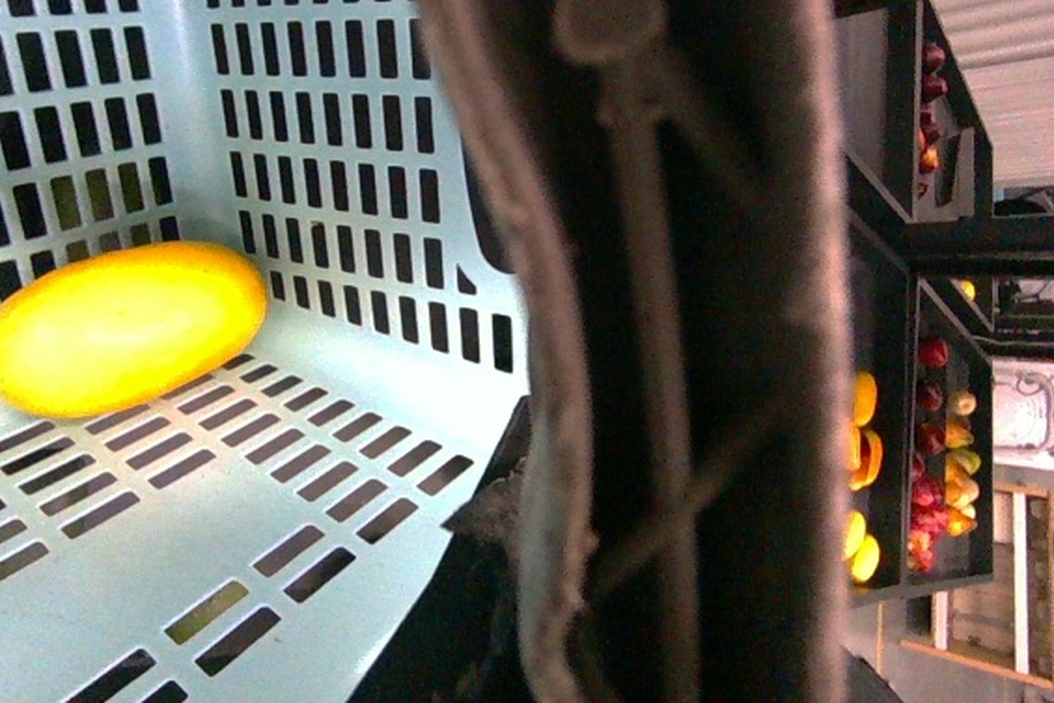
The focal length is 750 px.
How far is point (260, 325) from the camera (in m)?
0.328
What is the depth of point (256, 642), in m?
0.208
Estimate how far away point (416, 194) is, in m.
0.281
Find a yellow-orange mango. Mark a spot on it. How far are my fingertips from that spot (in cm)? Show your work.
Where the fingertips would meet: at (565, 421), depth: about 10.2 cm
Yellow-orange mango: at (120, 327), depth: about 27.3 cm
Forward = object depth - fingertip depth = 27.3 - 10.2 = 17.1 cm
Right of the fingertips: about -14.9 cm
Down from the fingertips: about 0.2 cm
Total distance = sqrt(forward^2 + right^2 + down^2) = sqrt(17.1^2 + (-14.9)^2 + 0.2^2) = 22.7 cm
